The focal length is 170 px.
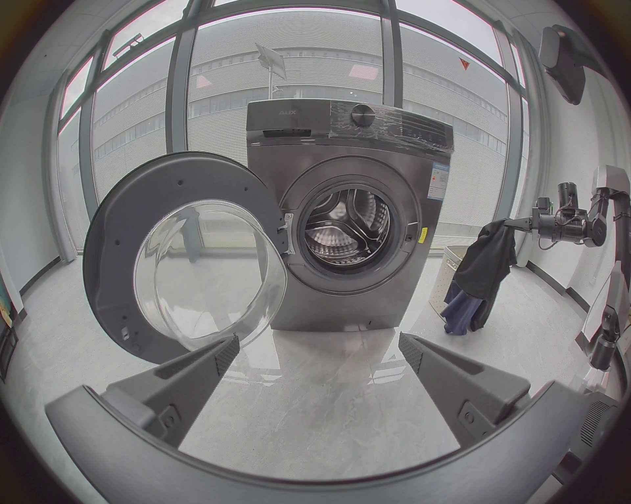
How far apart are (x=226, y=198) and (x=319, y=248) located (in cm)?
56.7

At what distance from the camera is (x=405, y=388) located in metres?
0.479

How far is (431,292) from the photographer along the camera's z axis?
2.812ft

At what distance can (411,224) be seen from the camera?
49.7cm

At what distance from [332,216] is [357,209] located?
123 mm

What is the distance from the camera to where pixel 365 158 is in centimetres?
40.7

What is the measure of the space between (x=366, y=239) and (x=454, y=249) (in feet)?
1.706

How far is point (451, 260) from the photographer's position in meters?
0.688

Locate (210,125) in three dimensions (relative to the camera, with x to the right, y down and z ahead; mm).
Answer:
(-751, -909, 935)

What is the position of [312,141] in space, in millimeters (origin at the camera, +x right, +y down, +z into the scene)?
(-6, -276, 385)

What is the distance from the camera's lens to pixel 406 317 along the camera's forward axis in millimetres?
802

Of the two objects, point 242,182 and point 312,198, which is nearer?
point 242,182

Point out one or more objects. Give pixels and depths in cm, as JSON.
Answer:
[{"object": "washer", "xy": [348, 217], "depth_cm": 78.3}, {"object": "open door", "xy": [184, 256], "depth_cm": 24.9}]

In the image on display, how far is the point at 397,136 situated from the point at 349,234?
0.511 metres

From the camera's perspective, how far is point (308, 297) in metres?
0.619

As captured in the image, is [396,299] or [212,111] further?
[212,111]

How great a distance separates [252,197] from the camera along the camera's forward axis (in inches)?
13.38
